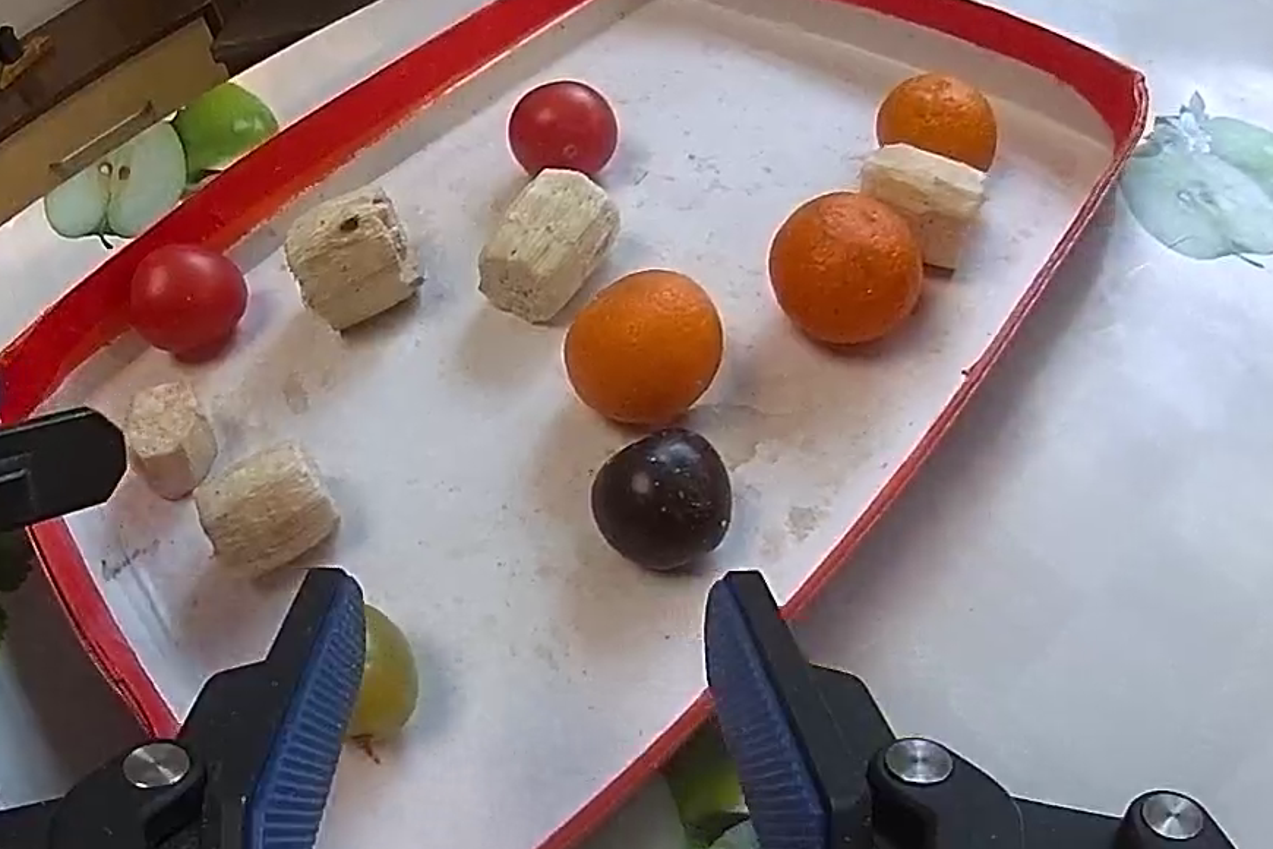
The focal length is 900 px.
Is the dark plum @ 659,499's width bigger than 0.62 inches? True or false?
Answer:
true
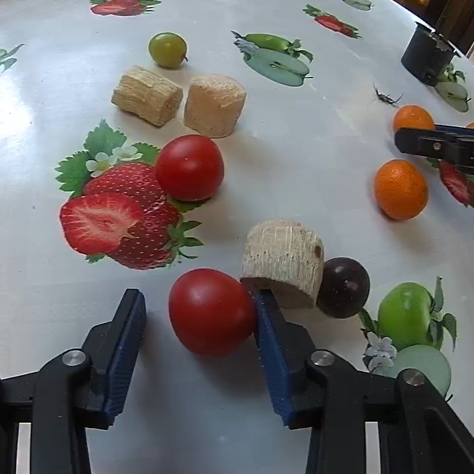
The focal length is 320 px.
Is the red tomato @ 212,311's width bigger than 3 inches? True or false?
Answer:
false
